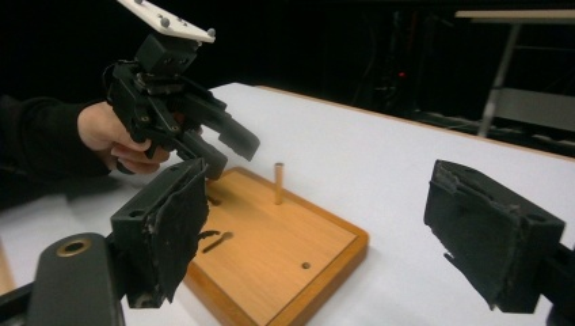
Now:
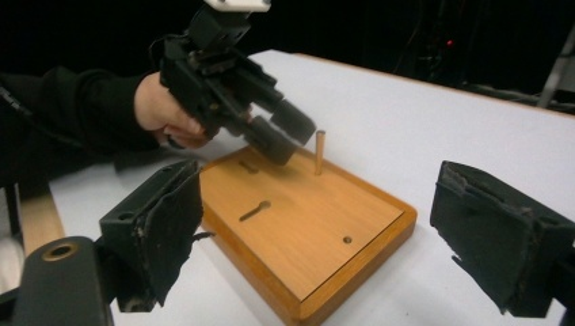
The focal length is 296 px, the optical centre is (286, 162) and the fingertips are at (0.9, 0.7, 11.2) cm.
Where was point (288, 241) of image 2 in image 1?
[249, 270]
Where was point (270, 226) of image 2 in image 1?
[232, 256]
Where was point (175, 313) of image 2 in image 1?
out of view
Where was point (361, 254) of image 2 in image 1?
[319, 279]
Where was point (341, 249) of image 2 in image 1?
[299, 275]
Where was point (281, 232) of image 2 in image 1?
[242, 262]
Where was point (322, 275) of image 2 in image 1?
[282, 301]
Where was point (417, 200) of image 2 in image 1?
[368, 224]
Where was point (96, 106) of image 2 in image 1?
[42, 130]
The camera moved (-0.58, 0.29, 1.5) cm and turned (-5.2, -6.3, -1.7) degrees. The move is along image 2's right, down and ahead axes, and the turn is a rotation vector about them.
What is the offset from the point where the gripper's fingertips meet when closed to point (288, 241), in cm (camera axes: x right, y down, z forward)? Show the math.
Same point in image 1: (249, 270)
Lens distortion: small
Without the rotation = (249, 270) rotated by (5.2, 6.3, 1.7) degrees = (280, 239)
Shift in x = 280 - 288 = -8 px, too small to triangulate
Estimated depth ~ 19.9 cm
Right of the camera = (x - centre x) * depth / focal length = (288 - 286) * 19.9 / 296 = 0.1 cm
Down from the camera = (y - centre y) * depth / focal length = (241 - 162) * 19.9 / 296 = 5.3 cm
From the fingertips = (right, down, depth) - fingertips = (0.1, 5.3, 19.9) - (0.9, 0.7, 11.2) = (-0.8, 4.6, 8.7) cm
Between the fingers? no
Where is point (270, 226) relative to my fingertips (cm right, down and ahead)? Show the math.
Same point in image 1: (232, 256)
Lens distortion: small
Without the rotation = (232, 256) rotated by (5.2, 6.3, 1.7) degrees = (264, 225)
Shift in x = 264 - 270 = -6 px, too small to triangulate
Estimated depth ~ 21.1 cm
Right of the camera = (x - centre x) * depth / focal length = (270 - 286) * 21.1 / 296 = -1.1 cm
Down from the camera = (y - centre y) * depth / focal length = (226 - 162) * 21.1 / 296 = 4.6 cm
From the fingertips = (right, down, depth) - fingertips = (-1.1, 4.6, 21.1) - (0.9, 0.7, 11.2) = (-2.0, 3.9, 9.9) cm
Between the fingers? no
